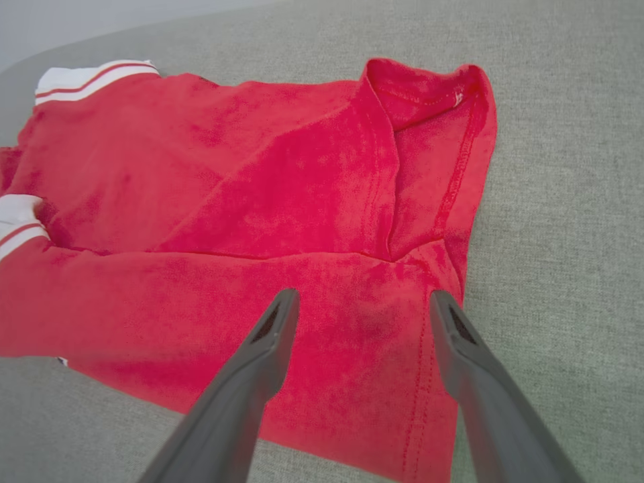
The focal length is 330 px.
Depth estimate for the spot at (367, 83), please. [cm] Roughly is fine. Write numbers in words. -> nineteen centimetres
what is distance of the spot at (474, 378) to the camera
[cm] Roughly is fine. Write numbers in words. -> seven centimetres
What is the range offset of the spot at (528, 94) behind the spot at (551, 333) in cm? Roughly is fine. Write numbers in words. -> five centimetres
